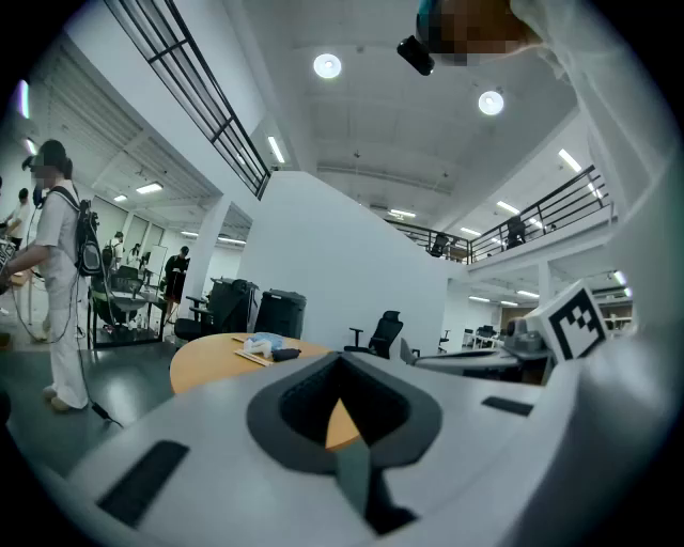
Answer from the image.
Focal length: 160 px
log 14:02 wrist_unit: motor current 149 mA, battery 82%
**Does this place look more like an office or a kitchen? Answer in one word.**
Office

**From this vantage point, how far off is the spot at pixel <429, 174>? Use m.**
The distance from the camera to the spot at pixel <429, 174> is 4.9 m.

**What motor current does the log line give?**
The log line gives a motor current of 149 mA.

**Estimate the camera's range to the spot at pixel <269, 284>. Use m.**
The spot at pixel <269, 284> has a depth from the camera of 2.6 m.

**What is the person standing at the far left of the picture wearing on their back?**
a black backpack

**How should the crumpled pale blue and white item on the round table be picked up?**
Pinch a raised fold from above and lift it slowly so nothing beside it gets dragged along.

